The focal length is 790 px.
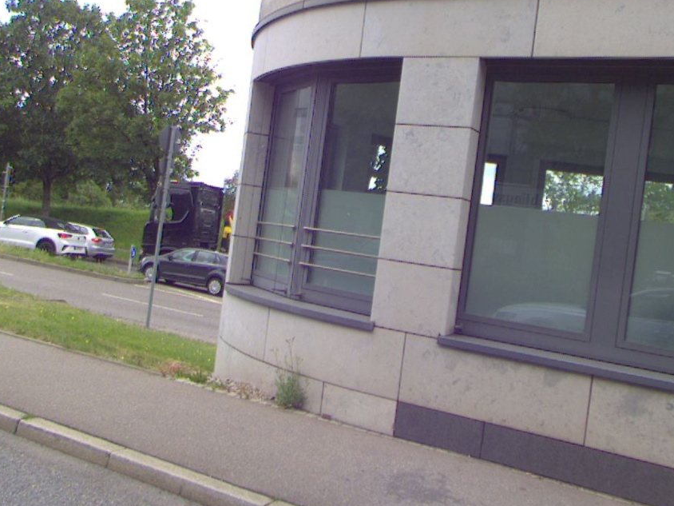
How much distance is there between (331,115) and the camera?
22.5ft

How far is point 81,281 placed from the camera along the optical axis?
23793 millimetres

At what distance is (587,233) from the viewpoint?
557 cm

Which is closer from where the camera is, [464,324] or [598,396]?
[598,396]

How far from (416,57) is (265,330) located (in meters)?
2.56

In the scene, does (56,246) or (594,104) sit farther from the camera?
(56,246)

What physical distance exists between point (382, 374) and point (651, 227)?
84.6 inches

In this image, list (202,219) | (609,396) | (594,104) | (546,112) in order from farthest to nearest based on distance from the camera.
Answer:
(202,219), (546,112), (594,104), (609,396)

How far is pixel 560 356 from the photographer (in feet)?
18.2

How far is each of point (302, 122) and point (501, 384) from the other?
290 centimetres

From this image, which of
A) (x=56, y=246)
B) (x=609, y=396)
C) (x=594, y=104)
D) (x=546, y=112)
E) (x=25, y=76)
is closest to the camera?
(x=609, y=396)

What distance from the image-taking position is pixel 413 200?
5.95 m

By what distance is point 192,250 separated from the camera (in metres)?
27.0

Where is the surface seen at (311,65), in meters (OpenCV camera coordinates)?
(-0.21, -1.53, 6.63)

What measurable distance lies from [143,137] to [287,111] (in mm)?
28520

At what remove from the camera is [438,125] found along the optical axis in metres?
5.88

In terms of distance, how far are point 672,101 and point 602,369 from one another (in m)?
3.00

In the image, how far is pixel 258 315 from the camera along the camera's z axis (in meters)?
7.01

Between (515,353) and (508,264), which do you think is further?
(508,264)

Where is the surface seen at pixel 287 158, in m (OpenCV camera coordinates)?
(-0.51, -0.92, 7.94)

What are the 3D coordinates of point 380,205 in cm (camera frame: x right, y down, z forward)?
(35, -37, 638)

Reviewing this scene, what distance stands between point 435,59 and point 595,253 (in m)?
1.78

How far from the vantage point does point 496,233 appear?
19.2ft
